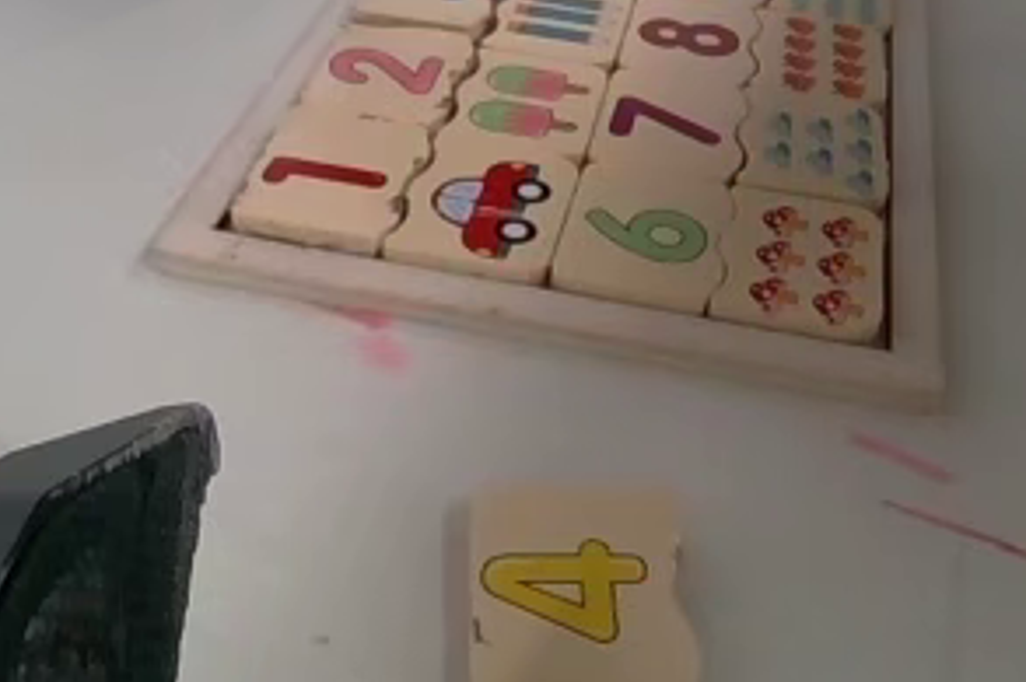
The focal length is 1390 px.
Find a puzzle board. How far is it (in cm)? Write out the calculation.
Pixel: (618, 120)
Opposite edges: (300, 43), (931, 160)
Size in pixels = √((931 − 300)² + (160 − 43)²) = 642 px
True size ≈ 12.6 cm
Distance = focal length × true size / size in pixels = 1390 × 12.6 / 642 = 27.3 cm
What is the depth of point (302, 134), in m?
0.246
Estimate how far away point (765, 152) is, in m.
0.258
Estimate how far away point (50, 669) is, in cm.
7.1
